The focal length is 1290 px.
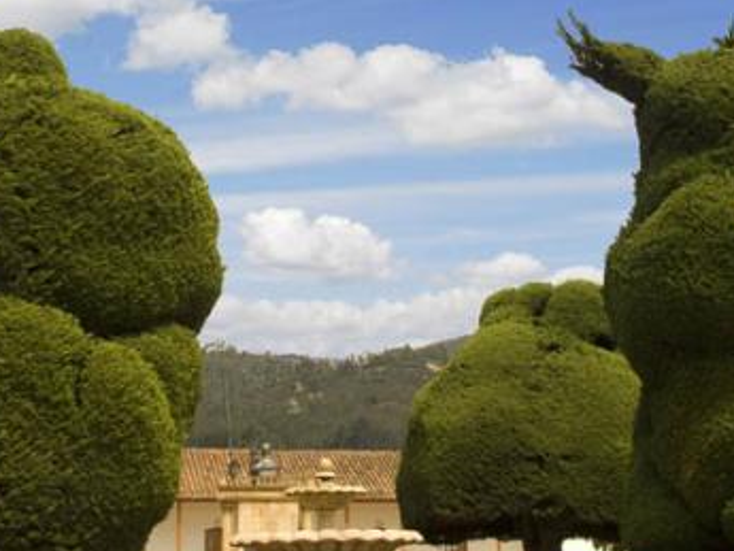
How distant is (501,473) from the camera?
2268 cm

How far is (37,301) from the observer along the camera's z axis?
13255 millimetres

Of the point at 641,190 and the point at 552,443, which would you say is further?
the point at 552,443

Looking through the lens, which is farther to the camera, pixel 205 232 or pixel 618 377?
pixel 618 377

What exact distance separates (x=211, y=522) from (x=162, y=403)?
2966cm

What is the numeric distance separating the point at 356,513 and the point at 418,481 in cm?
1959

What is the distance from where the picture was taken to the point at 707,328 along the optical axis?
1516 centimetres

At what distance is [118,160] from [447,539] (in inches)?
492

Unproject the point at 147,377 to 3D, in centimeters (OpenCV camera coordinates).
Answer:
(-224, 104, 1327)

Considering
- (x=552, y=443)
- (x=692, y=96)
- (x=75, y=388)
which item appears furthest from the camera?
(x=552, y=443)

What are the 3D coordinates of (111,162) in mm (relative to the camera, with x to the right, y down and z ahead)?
(-2699, -1193, 13570)

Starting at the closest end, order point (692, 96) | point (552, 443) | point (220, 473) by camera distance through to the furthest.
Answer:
1. point (692, 96)
2. point (552, 443)
3. point (220, 473)

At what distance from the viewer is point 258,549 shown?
946 inches

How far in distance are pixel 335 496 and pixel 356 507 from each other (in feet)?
44.3

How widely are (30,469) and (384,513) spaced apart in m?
31.3

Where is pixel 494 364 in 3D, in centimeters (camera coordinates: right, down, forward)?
(233, 162, 2378)

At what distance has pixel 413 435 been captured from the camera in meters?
24.1

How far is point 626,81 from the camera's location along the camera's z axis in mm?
17008

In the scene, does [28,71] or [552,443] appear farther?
[552,443]

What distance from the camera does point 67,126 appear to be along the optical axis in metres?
13.5

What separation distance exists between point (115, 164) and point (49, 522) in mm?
3699

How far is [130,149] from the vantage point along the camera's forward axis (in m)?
13.8

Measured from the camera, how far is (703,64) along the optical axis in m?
16.2
